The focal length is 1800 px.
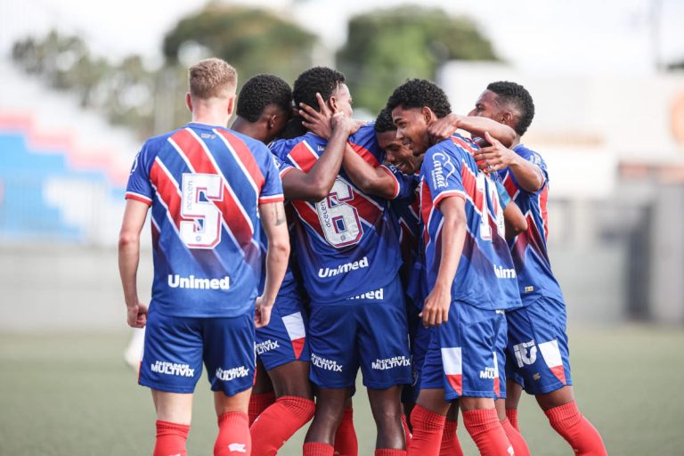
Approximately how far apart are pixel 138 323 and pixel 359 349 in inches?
65.9

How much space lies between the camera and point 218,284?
873cm

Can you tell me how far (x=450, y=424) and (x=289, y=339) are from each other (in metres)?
1.06

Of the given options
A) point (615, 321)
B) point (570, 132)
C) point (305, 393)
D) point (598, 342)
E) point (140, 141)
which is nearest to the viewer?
point (305, 393)

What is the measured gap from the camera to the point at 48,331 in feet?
105

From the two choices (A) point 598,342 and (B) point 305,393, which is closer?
(B) point 305,393

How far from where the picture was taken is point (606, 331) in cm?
3591

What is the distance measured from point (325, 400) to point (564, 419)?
1.36m

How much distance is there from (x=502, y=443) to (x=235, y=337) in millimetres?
1501

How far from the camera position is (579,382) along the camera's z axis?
21625 mm

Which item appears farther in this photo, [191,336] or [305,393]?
[305,393]

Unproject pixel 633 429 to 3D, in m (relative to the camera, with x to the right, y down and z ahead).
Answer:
(2.48, 1.72, 15.30)

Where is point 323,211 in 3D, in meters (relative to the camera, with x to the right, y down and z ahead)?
(-0.11, -0.09, 10.34)

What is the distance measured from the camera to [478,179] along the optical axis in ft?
31.5

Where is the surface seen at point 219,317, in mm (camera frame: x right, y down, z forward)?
(-594, 434, 8719)

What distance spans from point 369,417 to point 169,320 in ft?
26.9

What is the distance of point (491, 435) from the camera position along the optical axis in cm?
918

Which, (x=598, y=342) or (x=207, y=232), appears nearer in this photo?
(x=207, y=232)

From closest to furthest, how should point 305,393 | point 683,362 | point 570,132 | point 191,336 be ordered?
point 191,336 < point 305,393 < point 683,362 < point 570,132

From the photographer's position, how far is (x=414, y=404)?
10.9m

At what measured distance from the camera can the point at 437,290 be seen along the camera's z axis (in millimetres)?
8945

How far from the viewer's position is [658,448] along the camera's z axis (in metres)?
13.6

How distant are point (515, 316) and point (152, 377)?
2609mm
